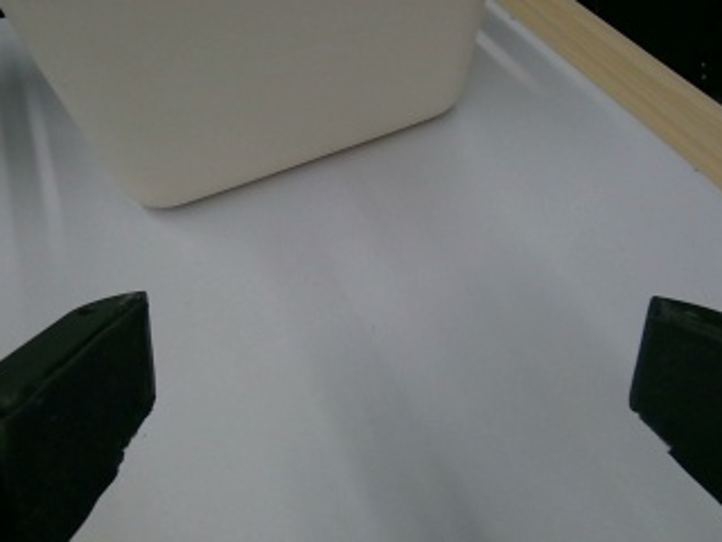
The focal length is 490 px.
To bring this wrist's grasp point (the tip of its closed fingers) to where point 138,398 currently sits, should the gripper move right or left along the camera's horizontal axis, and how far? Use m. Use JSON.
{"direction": "left", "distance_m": 0.042}

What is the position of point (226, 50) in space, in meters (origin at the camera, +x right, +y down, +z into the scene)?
(-0.064, -0.105, 0.230)

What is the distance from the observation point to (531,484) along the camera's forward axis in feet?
0.728

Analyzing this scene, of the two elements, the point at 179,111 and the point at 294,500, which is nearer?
the point at 294,500

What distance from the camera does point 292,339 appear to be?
258mm

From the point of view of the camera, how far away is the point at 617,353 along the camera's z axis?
0.257m

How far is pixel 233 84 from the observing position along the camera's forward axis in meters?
0.247

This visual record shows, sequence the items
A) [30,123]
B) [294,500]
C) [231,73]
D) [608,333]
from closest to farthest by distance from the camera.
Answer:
[294,500] < [231,73] < [608,333] < [30,123]

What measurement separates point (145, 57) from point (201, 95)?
3.5 cm

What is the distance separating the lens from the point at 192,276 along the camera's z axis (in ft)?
0.916

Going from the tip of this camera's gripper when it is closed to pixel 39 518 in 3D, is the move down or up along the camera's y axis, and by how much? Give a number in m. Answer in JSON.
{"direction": "down", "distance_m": 0.022}

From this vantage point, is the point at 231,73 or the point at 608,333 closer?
the point at 231,73

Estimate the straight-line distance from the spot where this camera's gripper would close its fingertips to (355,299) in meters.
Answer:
0.160

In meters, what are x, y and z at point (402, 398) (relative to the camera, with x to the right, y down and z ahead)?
(0.020, 0.063, 0.242)

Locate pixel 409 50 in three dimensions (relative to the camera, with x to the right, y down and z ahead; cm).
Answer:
(2.8, -12.7, 28.4)

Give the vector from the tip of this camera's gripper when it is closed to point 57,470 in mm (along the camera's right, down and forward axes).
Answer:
(-44, 17, -51)

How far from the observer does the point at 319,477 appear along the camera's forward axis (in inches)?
8.73

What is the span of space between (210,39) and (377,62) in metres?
0.098

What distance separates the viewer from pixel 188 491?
218 mm

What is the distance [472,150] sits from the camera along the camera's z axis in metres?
0.336

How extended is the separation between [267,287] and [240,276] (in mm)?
18

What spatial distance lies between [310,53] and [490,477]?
0.225 metres

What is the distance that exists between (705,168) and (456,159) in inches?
7.38

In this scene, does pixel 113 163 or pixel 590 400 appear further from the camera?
pixel 113 163

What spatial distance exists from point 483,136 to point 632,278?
0.134 meters

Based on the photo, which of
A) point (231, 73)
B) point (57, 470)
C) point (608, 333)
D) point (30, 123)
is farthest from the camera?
point (30, 123)

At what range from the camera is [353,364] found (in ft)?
0.826
